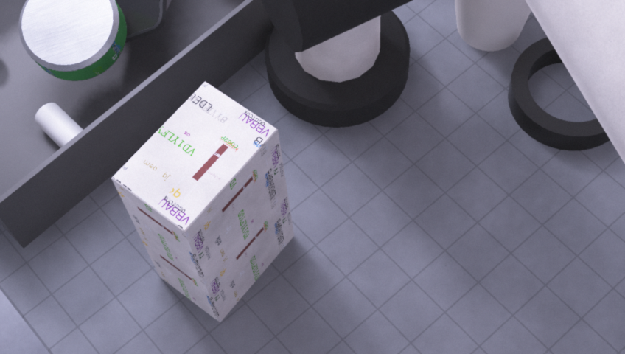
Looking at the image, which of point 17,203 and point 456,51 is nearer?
point 17,203

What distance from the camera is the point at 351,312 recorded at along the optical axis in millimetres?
762

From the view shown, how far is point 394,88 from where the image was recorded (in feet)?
2.707

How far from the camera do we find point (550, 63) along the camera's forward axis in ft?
2.823

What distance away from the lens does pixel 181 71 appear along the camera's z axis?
80.7cm

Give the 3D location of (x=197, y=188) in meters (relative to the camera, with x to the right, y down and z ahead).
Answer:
(-0.074, 0.007, 0.626)

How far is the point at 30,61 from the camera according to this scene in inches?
34.93

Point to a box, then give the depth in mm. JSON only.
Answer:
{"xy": [209, 199], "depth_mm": 622}

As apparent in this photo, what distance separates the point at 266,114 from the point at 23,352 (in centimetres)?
91.0

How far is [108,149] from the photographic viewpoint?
2.628 feet

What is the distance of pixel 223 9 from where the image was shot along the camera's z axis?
0.905 meters

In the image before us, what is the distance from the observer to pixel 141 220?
67.0cm

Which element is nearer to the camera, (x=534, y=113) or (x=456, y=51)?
(x=534, y=113)

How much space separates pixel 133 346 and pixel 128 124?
181 millimetres

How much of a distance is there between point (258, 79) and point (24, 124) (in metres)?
0.210

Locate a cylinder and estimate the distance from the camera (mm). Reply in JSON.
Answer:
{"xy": [57, 124], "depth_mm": 825}

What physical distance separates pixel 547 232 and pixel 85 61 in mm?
402

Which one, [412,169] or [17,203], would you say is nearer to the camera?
[17,203]

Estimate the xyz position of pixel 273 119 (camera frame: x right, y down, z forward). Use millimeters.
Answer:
(-35, -50, 849)
